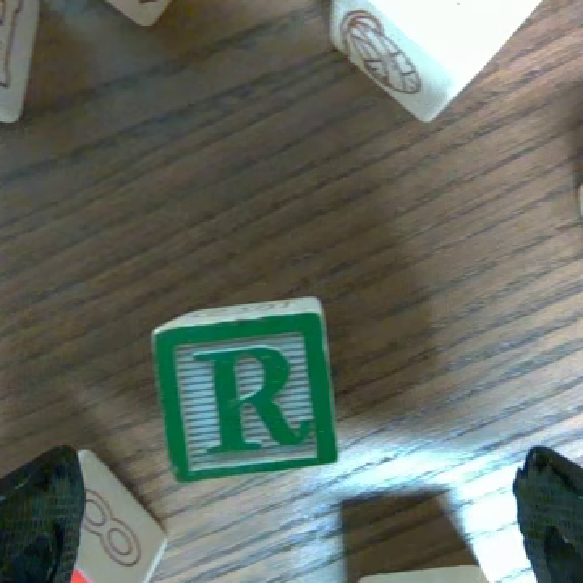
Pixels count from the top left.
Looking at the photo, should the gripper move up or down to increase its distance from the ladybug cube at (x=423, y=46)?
Down
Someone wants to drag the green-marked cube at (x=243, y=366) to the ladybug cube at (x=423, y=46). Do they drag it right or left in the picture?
Right
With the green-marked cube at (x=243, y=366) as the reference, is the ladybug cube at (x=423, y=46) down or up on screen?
Up
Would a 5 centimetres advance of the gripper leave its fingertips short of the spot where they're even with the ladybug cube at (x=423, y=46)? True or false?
False
